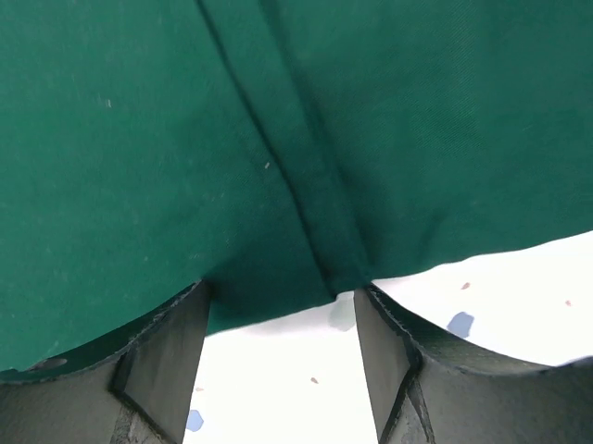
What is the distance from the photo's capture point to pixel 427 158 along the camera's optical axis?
5.25 inches

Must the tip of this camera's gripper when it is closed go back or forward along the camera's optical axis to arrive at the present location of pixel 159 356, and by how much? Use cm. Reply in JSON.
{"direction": "back", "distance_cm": 5.6}

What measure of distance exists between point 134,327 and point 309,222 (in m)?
0.072

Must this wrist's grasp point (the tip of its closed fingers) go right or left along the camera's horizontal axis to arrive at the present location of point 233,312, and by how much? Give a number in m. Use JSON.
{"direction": "left", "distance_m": 0.022}

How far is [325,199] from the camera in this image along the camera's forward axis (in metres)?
0.137

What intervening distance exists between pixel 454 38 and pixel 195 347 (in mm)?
133

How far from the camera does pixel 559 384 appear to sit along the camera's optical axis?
39mm

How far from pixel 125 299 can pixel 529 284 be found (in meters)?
0.176

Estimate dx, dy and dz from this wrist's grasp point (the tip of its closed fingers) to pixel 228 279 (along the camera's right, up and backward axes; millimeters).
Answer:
(-23, 1, -3)

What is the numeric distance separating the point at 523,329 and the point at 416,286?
0.177ft

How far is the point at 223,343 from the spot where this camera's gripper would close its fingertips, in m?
0.053

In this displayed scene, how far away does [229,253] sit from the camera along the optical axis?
14.5 cm

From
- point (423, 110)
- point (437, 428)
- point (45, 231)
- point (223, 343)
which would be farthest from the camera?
point (223, 343)

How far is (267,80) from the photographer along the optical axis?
0.116 m

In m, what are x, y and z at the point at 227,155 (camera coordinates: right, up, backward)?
(-0.027, 0.025, -0.129)

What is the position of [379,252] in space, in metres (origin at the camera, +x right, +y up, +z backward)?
(0.032, -0.011, -0.149)

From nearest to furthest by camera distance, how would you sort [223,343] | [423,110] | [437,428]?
[437,428]
[423,110]
[223,343]

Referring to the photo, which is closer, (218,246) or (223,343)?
(218,246)

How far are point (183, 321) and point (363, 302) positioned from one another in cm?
6.2

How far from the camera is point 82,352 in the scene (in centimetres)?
7.9

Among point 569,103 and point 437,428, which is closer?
point 437,428

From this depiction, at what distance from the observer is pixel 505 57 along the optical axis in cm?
11.9

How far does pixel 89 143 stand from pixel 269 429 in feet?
0.534

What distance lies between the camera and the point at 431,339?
84mm

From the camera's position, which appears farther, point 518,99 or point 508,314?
point 508,314

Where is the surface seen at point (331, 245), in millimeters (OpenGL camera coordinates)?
(11, -8, -145)

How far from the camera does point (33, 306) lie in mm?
162
